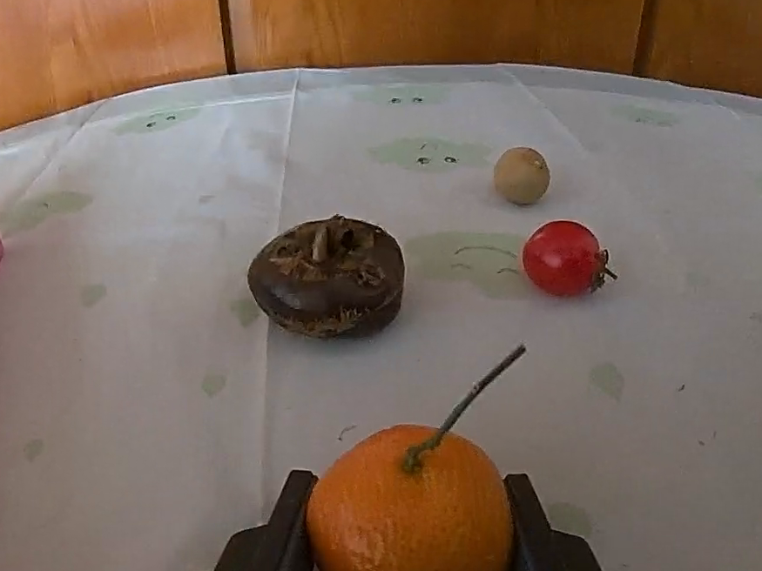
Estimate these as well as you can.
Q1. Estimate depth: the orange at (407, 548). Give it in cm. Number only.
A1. 8.5

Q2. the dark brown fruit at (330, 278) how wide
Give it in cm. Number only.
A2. 4.8

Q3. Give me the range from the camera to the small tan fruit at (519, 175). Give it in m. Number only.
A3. 0.224

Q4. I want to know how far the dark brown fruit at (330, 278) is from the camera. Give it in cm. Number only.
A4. 15.4

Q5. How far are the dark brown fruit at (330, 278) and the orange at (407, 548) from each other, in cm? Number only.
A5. 9.0

